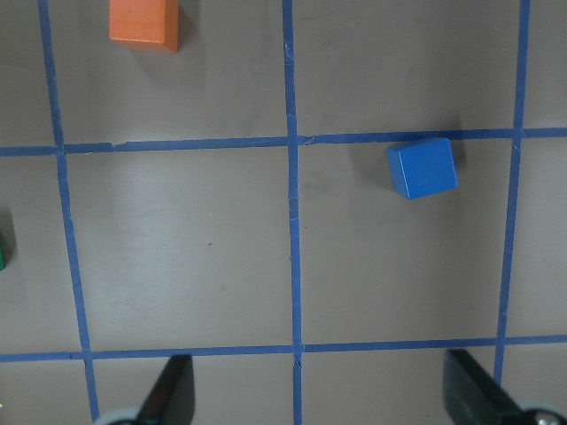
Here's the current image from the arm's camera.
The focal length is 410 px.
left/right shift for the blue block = right 12 centimetres
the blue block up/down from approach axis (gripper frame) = up 8 centimetres
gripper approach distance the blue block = 24 centimetres
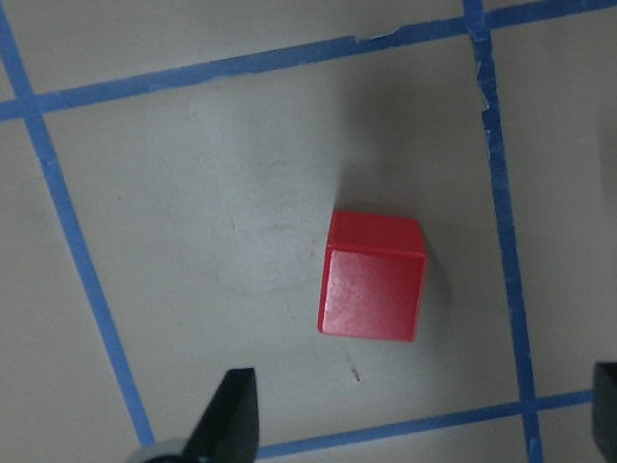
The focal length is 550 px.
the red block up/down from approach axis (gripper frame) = up 1 centimetre
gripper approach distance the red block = 10 centimetres
